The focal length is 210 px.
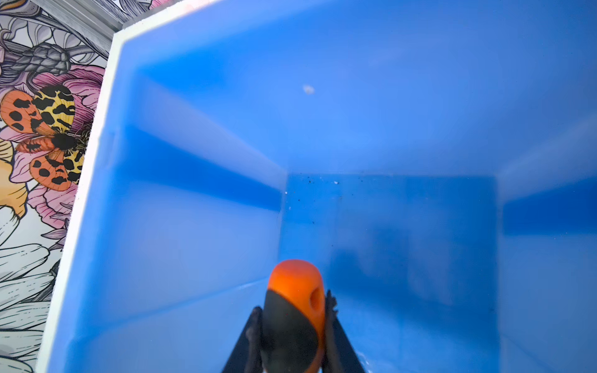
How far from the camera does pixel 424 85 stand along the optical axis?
64 millimetres

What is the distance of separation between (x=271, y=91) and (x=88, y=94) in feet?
1.51

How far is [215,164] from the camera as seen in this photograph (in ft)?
0.34

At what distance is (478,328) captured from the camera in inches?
4.06

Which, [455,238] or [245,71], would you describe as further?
[455,238]

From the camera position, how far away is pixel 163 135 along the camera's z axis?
85 millimetres

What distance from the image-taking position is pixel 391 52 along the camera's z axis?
0.187 feet

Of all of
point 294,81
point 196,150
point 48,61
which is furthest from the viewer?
point 48,61

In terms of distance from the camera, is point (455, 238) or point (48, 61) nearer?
point (455, 238)

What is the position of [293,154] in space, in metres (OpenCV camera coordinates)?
(-0.003, -0.017, 0.126)

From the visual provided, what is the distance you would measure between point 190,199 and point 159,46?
5.5 cm

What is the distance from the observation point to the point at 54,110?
1.052 ft

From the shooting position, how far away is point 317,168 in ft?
0.46

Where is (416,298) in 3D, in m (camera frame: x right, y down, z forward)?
(0.065, 0.058, 0.115)

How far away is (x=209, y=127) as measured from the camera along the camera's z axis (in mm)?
99

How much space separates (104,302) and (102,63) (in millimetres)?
472

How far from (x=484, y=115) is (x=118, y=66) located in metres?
0.12

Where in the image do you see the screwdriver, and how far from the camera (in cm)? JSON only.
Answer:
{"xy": [295, 301], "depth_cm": 7.1}
